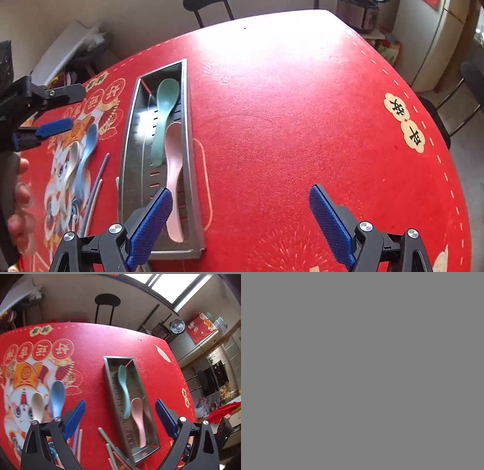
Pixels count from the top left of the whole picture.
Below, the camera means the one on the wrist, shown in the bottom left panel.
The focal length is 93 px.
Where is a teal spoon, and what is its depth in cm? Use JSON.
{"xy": [124, 390], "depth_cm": 24.3}
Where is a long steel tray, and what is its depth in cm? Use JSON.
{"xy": [108, 379], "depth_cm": 21.3}
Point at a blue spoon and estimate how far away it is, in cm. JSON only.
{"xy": [57, 394], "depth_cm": 16.8}
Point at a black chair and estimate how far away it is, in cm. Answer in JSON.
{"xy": [107, 303], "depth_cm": 60.9}
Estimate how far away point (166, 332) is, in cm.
101.1
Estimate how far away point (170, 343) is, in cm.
162.0
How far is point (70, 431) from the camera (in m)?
0.065
